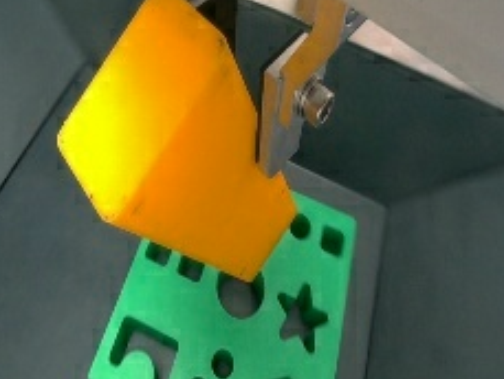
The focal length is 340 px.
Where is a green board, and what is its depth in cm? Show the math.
Location: (245, 373)
Endpoints: (115, 310), (340, 340)
Size in the image = √((340 - 115)² + (340 - 310)²) = 227 px
Actual size ≈ 23.6 cm
Distance = focal length · actual size / size in the image = 340 · 23.6 / 227 = 35.3 cm
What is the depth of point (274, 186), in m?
0.184
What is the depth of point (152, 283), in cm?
37.1
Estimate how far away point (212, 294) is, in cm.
37.0
